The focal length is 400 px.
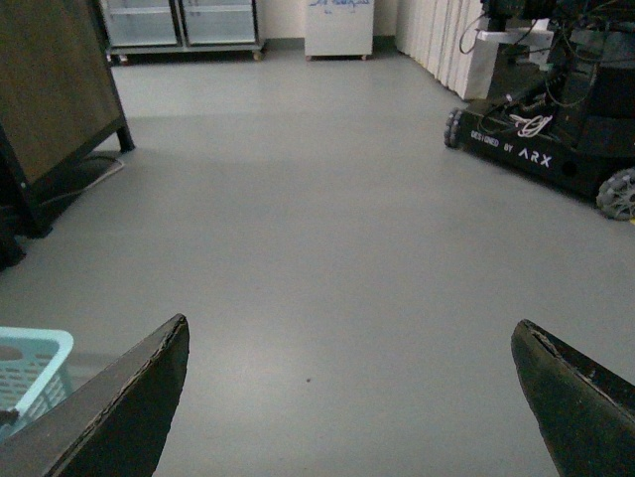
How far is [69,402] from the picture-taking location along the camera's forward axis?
0.069 m

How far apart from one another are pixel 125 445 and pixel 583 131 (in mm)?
1241

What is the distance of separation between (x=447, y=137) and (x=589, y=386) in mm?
1618

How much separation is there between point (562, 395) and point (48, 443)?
0.312ft

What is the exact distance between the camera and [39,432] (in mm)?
63

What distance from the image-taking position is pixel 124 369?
7.7 centimetres

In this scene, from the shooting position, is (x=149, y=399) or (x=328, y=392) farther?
(x=328, y=392)

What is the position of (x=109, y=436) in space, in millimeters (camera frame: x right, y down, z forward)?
(-36, 34, 68)

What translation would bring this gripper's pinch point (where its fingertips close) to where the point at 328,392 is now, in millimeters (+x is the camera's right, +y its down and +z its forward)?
(11, 226, 560)

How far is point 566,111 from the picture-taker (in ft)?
3.597

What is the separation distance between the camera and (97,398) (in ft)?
0.226

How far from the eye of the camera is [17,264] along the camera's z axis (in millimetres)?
962

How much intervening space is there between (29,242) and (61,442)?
1219mm

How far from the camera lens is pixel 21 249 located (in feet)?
3.280

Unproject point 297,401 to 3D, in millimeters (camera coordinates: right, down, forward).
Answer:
(-34, 260, 647)

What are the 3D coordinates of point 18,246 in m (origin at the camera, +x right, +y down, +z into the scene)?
(-0.756, 0.009, 0.987)

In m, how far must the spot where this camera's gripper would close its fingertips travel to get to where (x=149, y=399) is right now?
0.048

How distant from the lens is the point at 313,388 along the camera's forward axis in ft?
2.184

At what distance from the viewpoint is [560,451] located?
0.274 feet

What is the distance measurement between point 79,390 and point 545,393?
3.74 inches
